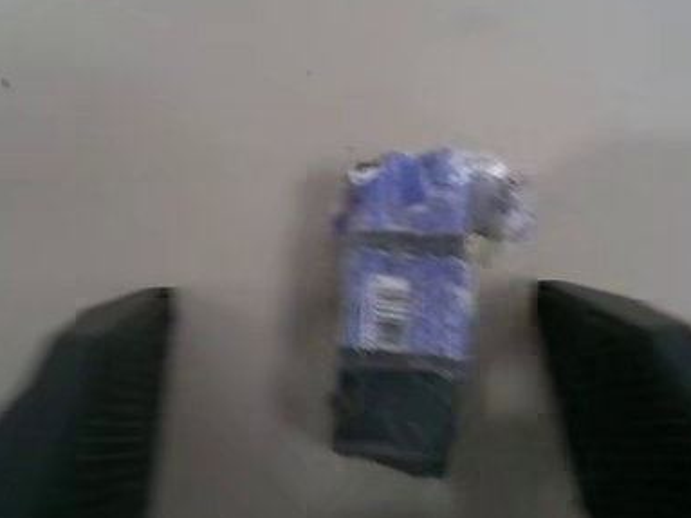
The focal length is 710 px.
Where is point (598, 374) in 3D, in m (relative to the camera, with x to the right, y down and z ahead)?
(0.030, 0.014, 0.087)

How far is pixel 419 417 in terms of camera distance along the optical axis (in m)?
0.089

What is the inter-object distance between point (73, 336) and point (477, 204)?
0.187 feet

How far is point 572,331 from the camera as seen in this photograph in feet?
0.307

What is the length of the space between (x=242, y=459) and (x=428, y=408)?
0.028 meters

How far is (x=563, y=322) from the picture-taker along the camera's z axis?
96 mm

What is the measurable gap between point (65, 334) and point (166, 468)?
0.029 m

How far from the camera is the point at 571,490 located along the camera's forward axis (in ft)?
0.316

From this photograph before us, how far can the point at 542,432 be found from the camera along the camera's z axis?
0.101m

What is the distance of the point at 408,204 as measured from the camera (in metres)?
0.098

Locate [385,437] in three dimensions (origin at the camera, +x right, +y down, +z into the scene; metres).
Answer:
(0.005, 0.022, 0.088)

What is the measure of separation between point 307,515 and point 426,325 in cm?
3.1

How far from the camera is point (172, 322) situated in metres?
0.103

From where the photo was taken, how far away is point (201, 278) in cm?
10.7

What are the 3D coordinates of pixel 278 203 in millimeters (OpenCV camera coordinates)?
(-11, -9, 112)

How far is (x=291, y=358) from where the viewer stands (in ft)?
0.343

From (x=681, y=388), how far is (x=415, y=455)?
0.031 metres

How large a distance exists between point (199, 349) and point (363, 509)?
33 millimetres
